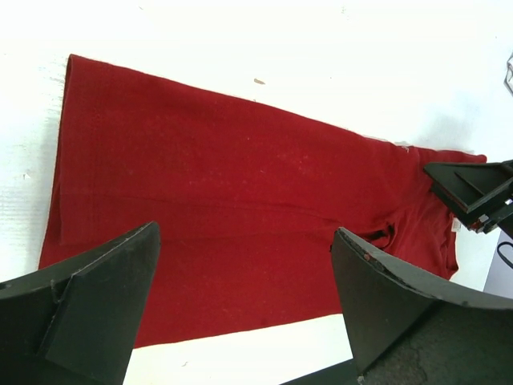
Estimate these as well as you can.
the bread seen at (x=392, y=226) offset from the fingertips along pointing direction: Can't see any bread
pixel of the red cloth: (x=224, y=176)
